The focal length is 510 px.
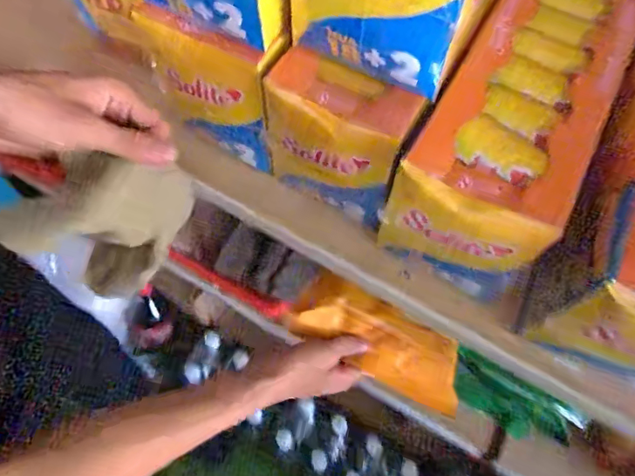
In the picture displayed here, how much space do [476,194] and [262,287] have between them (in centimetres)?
47.4

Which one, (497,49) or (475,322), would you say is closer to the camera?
(497,49)

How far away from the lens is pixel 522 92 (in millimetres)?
338

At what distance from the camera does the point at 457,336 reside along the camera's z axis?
1.339 feet

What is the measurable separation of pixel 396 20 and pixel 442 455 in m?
0.936

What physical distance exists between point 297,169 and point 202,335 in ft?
2.615

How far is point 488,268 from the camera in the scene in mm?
336

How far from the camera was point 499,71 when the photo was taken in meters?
0.344

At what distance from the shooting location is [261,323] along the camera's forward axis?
2.657 feet

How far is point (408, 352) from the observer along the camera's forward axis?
56.0 centimetres

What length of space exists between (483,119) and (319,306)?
0.308 meters

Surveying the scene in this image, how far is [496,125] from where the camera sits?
1.075 feet

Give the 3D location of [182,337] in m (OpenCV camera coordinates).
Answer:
(-0.296, 0.220, 1.118)

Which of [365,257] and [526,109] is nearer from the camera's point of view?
[526,109]

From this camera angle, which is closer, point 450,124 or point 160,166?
point 450,124

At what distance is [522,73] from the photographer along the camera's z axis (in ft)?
1.126

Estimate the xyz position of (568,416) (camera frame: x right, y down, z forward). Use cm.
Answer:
(31.6, 22.5, 64.2)

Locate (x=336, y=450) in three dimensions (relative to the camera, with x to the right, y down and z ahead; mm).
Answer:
(38, 428, 1025)

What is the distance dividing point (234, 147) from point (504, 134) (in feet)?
0.691

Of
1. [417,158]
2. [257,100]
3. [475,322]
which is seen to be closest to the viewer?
[417,158]

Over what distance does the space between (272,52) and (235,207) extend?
15.4 centimetres

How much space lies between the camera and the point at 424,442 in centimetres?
102.3

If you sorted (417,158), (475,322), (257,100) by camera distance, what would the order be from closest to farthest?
1. (417,158)
2. (257,100)
3. (475,322)
